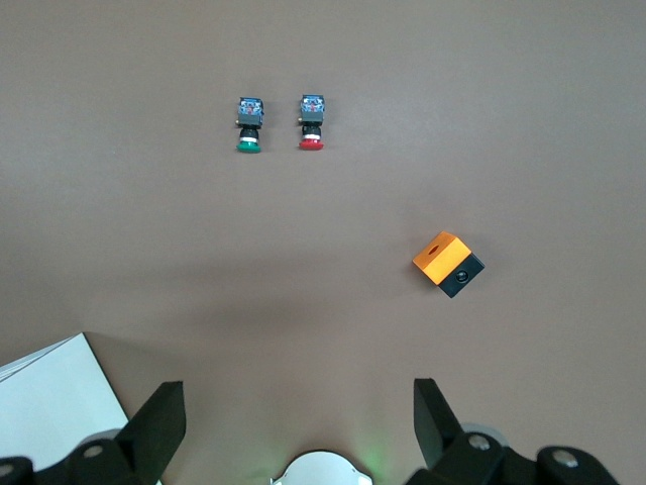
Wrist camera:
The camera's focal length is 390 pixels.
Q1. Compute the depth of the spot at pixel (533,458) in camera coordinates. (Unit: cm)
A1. Somewhere near 70 centimetres.

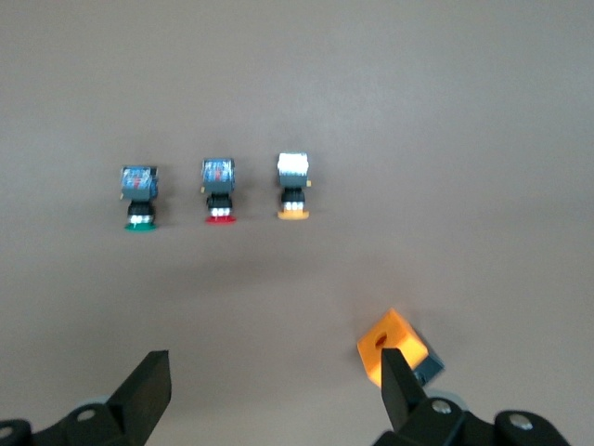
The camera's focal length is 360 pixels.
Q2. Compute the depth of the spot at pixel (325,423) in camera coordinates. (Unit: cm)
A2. Somewhere near 53 centimetres.

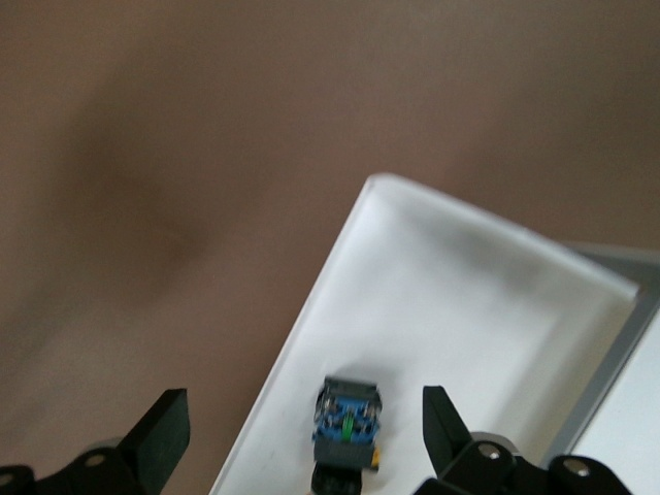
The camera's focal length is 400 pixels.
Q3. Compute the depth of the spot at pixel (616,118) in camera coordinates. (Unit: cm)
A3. Somewhere near 43 centimetres.

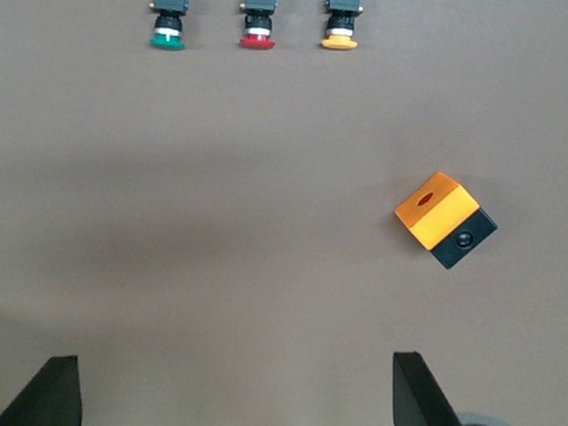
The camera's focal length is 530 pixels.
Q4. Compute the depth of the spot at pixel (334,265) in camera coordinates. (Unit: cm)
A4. Somewhere near 66 centimetres.

